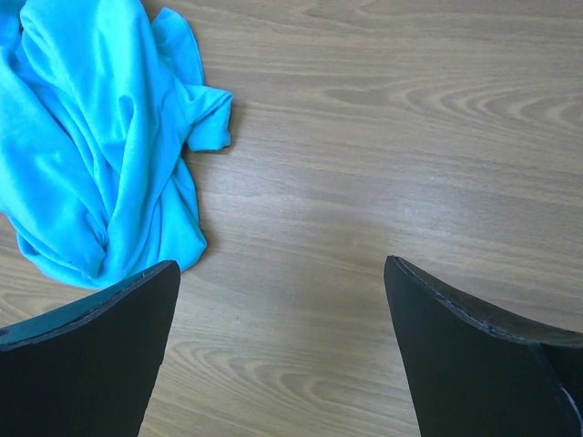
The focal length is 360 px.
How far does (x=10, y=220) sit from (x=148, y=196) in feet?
0.430

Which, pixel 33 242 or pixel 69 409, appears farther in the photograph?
pixel 33 242

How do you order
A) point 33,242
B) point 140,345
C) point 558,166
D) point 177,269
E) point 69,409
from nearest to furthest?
1. point 69,409
2. point 140,345
3. point 177,269
4. point 558,166
5. point 33,242

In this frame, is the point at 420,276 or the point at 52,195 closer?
the point at 420,276

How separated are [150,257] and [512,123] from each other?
0.872 feet

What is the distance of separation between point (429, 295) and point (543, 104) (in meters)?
0.201

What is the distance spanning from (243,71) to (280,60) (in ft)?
0.096

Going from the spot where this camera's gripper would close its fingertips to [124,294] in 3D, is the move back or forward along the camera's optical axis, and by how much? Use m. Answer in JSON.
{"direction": "back", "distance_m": 0.045}

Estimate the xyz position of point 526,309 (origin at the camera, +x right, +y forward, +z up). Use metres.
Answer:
(0.149, 0.228, -0.056)

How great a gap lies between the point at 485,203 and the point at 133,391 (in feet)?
0.738

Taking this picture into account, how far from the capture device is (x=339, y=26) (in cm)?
25.9

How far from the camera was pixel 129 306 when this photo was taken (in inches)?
4.13

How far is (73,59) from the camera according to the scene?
0.237 metres

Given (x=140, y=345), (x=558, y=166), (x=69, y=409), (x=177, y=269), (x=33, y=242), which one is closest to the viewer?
(x=69, y=409)

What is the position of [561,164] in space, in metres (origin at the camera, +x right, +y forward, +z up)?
(0.170, 0.226, 0.036)

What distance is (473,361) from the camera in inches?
3.04

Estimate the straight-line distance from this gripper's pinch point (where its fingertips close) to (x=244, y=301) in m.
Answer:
0.129

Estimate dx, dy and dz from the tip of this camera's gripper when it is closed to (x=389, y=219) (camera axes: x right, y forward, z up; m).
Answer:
(0.071, 0.098, 0.020)

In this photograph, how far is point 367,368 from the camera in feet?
0.812

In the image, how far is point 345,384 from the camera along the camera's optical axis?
250 mm

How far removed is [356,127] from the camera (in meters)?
0.254

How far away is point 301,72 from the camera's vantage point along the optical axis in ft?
0.866

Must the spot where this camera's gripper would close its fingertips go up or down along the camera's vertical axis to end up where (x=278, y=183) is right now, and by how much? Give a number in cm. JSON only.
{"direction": "up", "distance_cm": 4.7}

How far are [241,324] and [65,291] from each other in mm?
160

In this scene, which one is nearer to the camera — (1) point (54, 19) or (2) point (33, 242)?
(1) point (54, 19)

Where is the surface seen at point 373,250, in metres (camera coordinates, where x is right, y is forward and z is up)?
(0.055, 0.249, -0.021)

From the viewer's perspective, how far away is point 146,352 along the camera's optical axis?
0.381ft
